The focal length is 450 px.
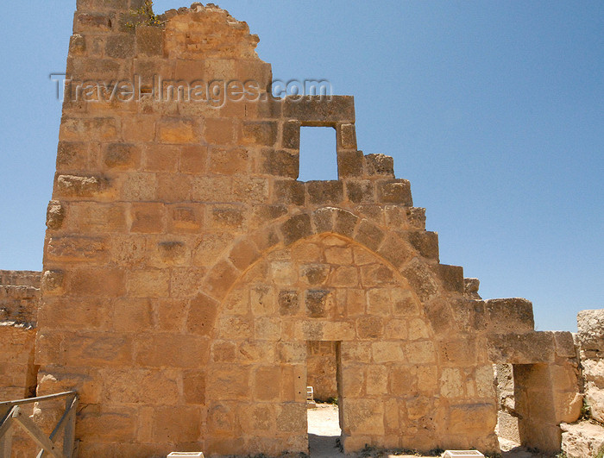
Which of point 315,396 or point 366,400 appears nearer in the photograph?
point 366,400

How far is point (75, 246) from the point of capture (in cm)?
451

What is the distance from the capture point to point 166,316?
14.5ft

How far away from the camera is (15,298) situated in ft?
23.6

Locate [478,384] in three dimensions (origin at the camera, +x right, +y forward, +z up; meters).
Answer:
(1.77, 4.52, -1.56)

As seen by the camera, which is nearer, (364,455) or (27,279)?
(364,455)

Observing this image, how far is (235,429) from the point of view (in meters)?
4.29

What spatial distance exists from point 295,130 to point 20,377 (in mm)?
5771

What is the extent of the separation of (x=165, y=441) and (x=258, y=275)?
1.77 meters

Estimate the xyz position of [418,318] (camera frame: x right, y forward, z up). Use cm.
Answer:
(120, 466, -93)

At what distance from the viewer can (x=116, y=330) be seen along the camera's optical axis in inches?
173

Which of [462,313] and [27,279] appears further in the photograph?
[27,279]

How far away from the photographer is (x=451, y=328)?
4617 millimetres

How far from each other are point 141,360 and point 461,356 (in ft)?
10.4

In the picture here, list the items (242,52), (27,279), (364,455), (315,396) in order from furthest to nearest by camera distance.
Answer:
1. (315,396)
2. (27,279)
3. (242,52)
4. (364,455)

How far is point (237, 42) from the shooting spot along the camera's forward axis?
507cm

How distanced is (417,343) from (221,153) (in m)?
2.85

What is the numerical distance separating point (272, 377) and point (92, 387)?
1701 millimetres

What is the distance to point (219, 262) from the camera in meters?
4.58

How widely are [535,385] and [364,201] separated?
2736 mm

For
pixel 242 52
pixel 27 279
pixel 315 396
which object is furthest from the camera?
pixel 315 396

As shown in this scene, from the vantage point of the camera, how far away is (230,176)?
15.7ft

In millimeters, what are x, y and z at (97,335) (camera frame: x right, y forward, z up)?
(-1986, 4371, -1037)
